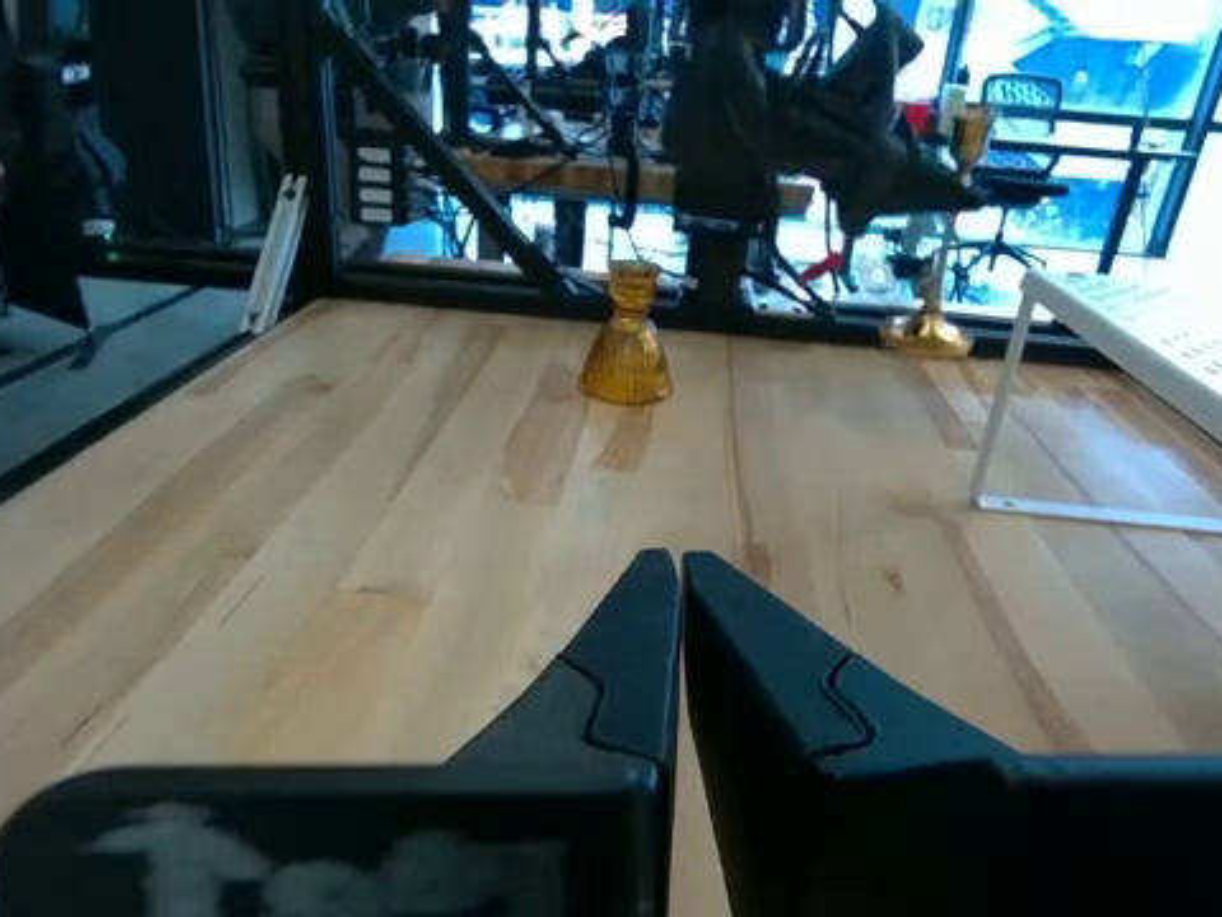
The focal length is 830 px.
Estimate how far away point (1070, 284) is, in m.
0.399
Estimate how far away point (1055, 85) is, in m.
3.062
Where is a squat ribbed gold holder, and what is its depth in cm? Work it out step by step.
Position in the image: (625, 370)
Edge pixels: (625, 263), (625, 403)
Apparent size = 403 − 263 = 140 px
Physical size ≈ 9.7 cm
Distance from the camera = focal length × physical size / apparent size = 830 × 9.7 / 140 = 57.5 cm
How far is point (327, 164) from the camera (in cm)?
69.6
